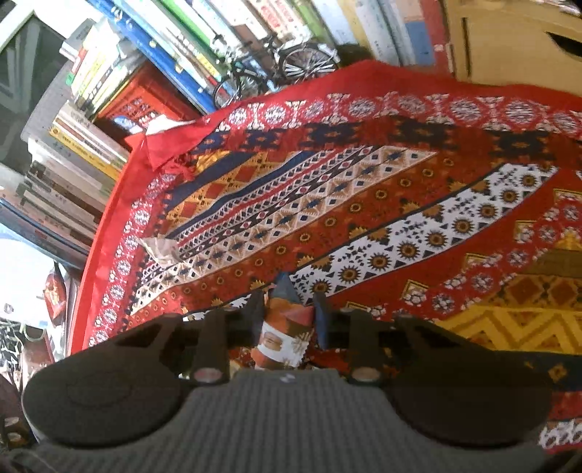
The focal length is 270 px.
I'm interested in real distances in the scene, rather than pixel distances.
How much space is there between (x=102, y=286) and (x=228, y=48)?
1.260 feet

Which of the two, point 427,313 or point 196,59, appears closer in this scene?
point 427,313

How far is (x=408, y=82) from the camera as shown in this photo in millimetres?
223

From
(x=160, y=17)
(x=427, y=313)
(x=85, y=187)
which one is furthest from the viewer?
(x=85, y=187)

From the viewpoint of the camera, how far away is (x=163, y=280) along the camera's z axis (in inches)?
11.56

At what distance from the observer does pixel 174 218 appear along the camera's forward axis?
12.97 inches

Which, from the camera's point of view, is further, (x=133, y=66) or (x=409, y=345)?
(x=133, y=66)

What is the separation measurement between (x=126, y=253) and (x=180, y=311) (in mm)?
154

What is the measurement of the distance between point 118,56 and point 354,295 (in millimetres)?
405

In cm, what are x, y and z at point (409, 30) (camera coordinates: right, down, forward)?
(12.1, -20.2, 19.6)

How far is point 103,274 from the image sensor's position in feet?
1.15

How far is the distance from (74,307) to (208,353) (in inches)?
18.25

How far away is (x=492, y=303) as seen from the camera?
0.14 m

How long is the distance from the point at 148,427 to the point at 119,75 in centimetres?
42.0

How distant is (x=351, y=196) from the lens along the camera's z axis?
216 mm

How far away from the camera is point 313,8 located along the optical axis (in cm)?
21.5

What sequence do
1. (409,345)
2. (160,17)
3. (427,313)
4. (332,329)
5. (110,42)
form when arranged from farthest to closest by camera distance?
(110,42) > (160,17) > (427,313) > (332,329) > (409,345)

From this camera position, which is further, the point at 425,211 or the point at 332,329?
the point at 425,211

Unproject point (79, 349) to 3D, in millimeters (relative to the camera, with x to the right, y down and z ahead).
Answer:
(-358, 202, 330)

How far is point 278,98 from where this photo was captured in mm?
290

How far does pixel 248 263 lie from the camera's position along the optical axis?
0.799ft

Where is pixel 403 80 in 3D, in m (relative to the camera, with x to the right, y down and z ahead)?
(0.117, -0.153, 0.226)

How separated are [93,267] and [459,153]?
1.656 feet
